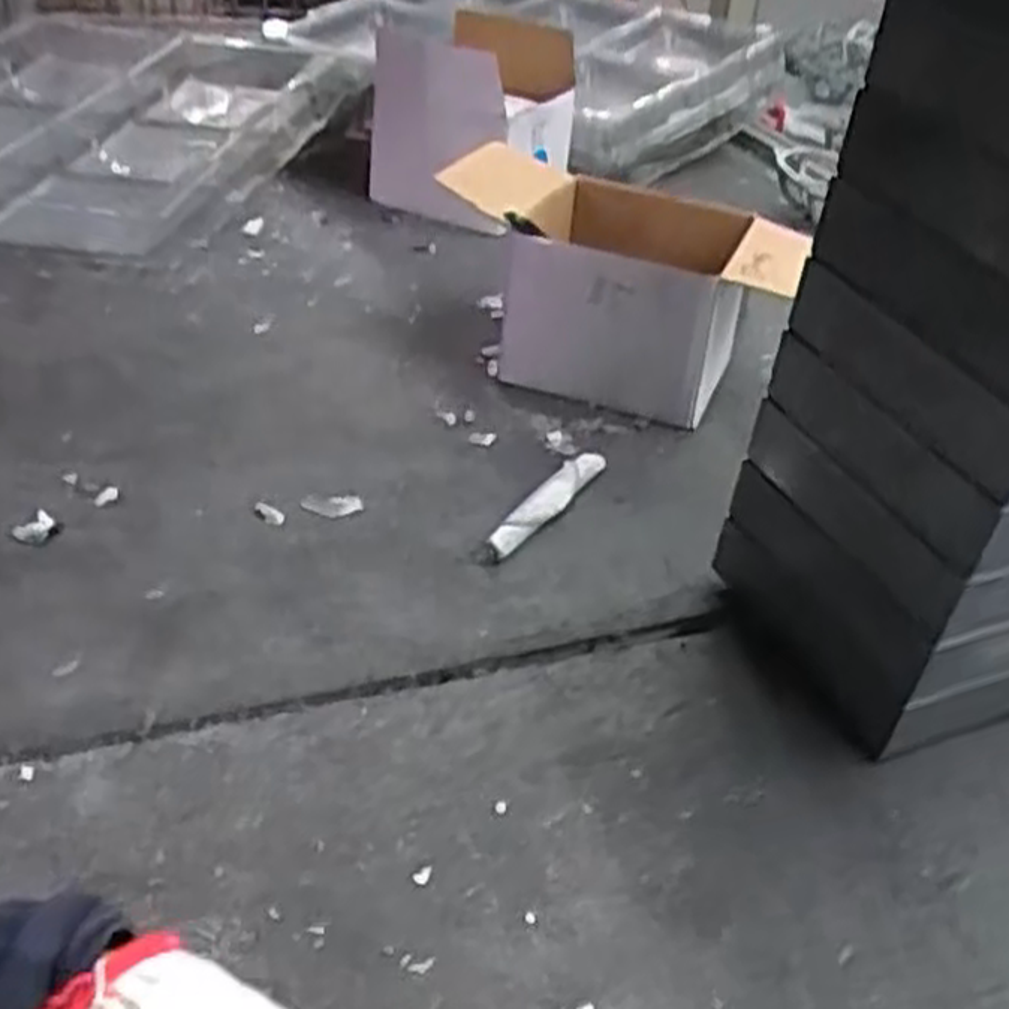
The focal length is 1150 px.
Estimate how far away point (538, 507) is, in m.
0.610
